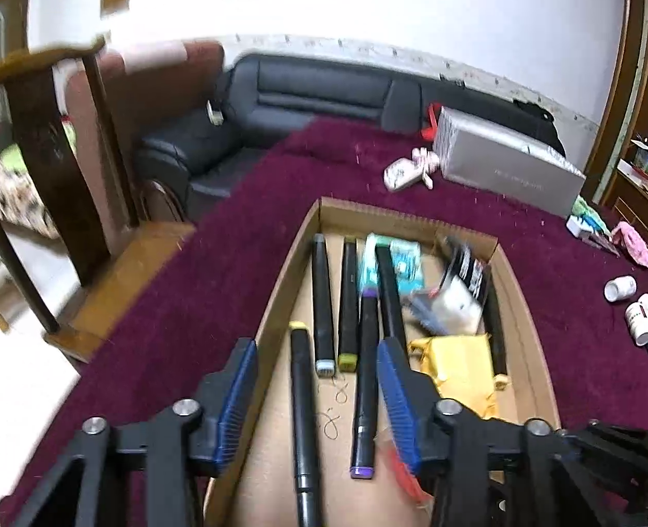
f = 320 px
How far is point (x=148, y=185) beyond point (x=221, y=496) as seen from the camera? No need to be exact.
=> Approx. 103 cm.
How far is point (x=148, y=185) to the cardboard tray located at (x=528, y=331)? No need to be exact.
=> Approx. 135 cm.
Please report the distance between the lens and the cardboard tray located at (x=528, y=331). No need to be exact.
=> Approx. 22 cm.
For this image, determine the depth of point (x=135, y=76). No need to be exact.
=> Approx. 89 cm.
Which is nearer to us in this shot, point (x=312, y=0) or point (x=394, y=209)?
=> Point (x=394, y=209).
